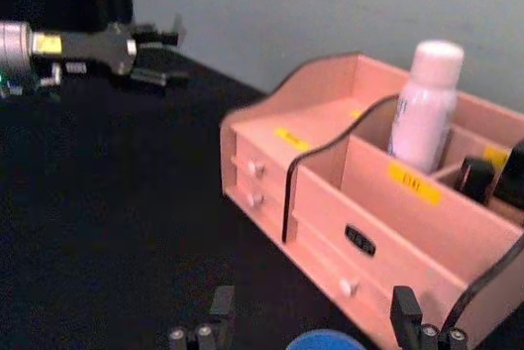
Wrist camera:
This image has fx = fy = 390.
The white cap at pixel (438, 60) is approximately 0.034 m in width.
The picture puts the white cap at pixel (438, 60) at a depth of 0.281 m.
